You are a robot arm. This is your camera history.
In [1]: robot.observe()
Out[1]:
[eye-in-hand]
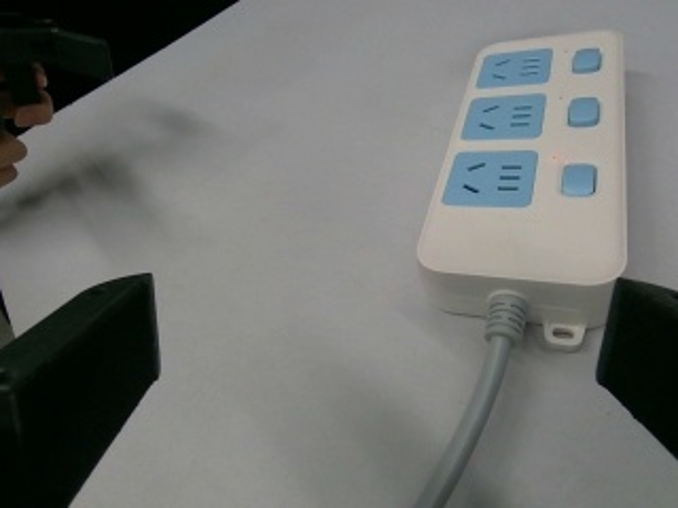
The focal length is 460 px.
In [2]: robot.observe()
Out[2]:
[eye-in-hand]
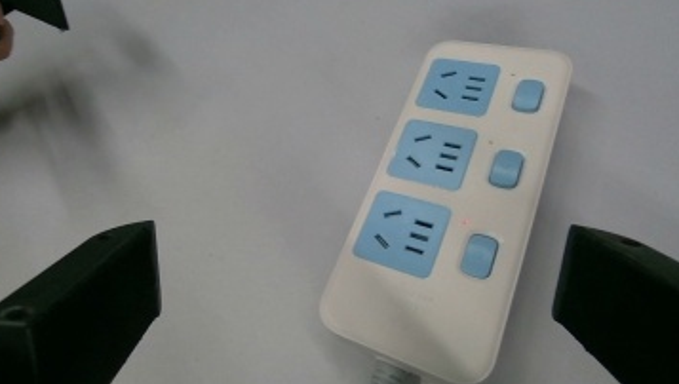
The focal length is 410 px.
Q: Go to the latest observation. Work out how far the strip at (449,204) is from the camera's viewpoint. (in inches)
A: 7.1 in
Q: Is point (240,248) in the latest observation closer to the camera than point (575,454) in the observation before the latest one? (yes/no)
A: No
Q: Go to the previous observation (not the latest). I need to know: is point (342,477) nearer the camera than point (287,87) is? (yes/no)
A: Yes
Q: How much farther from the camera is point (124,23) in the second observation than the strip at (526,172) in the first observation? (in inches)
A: 7.3 in
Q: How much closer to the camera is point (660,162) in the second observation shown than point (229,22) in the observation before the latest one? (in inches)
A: 12.8 in
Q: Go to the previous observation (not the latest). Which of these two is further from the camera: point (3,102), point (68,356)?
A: Point (3,102)
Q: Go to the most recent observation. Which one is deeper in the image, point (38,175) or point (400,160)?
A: Point (38,175)
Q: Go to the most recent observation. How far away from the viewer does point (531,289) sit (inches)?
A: 7.3 in
